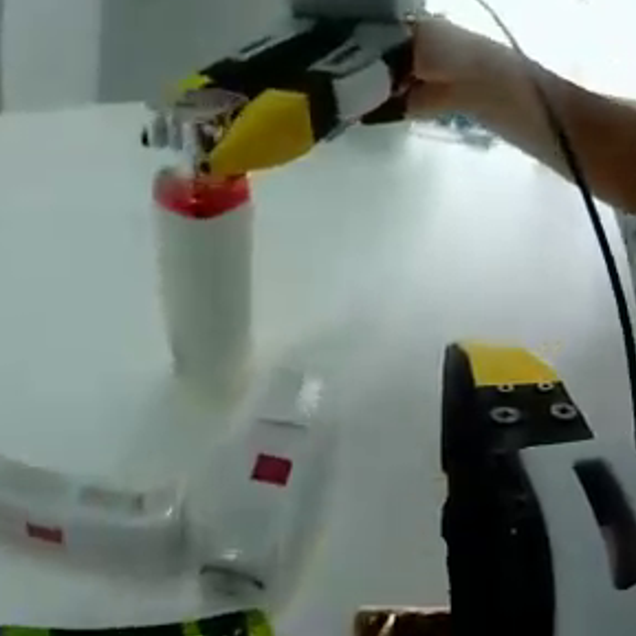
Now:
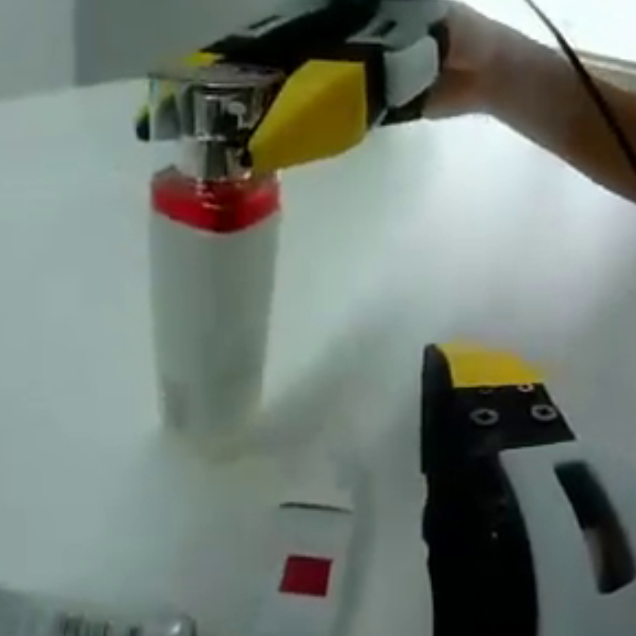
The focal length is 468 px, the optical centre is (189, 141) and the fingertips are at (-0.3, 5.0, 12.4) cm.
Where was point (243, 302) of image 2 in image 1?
[223, 278]
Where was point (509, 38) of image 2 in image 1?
[487, 48]
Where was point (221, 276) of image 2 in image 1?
[206, 257]
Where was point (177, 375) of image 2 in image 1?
[177, 336]
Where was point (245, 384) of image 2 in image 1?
[229, 349]
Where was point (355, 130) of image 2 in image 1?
[301, 145]
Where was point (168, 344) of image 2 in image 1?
[170, 312]
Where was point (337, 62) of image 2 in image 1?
[288, 92]
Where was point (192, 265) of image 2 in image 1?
[184, 248]
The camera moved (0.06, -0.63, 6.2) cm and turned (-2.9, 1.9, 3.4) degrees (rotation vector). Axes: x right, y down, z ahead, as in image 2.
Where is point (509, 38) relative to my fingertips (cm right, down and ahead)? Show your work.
In image 1: (487, 48)
Lens distortion: too large to triangulate
Depth by eye ≈ 21.0 cm
Right of the camera ≈ 17.7 cm
Down from the camera ≈ -5.7 cm
From the fingertips = (right, down, depth) - fingertips = (17.7, -5.7, 21.0) - (-0.3, 5.0, 12.4) = (18.0, -10.7, 8.6) cm
Would closing now pinch that exact spot? no
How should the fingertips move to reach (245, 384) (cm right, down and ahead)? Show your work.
In image 1: (229, 349)
Lens distortion: too large to triangulate
Depth by eye ≈ 17.3 cm
Right of the camera ≈ 2.3 cm
Down from the camera ≈ 10.0 cm
From the fingertips = (right, down, depth) - fingertips = (2.3, 10.0, 17.3) - (-0.3, 5.0, 12.4) = (2.6, 5.0, 4.9) cm
Would closing now pinch that exact spot? no
